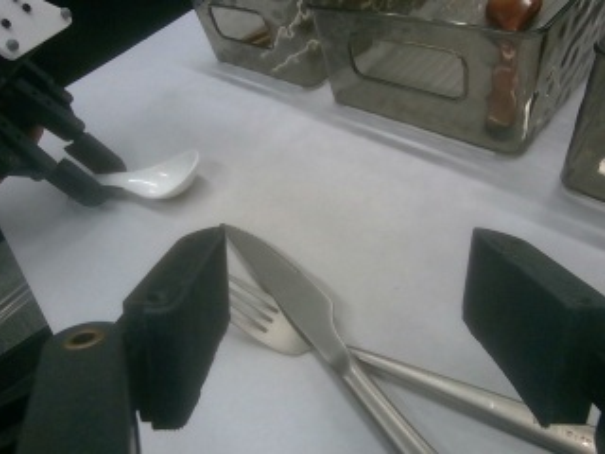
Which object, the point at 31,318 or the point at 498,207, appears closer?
the point at 498,207

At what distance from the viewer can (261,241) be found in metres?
0.241

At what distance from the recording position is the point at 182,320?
0.069m

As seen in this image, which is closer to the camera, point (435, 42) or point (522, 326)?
point (522, 326)

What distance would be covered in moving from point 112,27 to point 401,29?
1010 mm

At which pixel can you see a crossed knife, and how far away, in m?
(307, 305), 0.203 m

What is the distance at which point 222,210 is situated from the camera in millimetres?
279

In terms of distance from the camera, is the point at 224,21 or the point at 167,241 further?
the point at 224,21

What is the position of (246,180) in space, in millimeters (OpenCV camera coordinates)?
(-39, -33, 293)

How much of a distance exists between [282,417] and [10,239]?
273 mm

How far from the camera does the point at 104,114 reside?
41.9 cm

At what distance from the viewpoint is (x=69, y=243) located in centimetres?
30.2

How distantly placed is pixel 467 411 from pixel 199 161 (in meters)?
0.251

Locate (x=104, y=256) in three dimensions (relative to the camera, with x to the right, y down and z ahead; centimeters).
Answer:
(-13.5, 2.0, 28.2)

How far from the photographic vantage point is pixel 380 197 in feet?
0.815

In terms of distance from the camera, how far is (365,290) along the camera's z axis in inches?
8.31

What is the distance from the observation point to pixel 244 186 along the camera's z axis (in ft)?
0.949
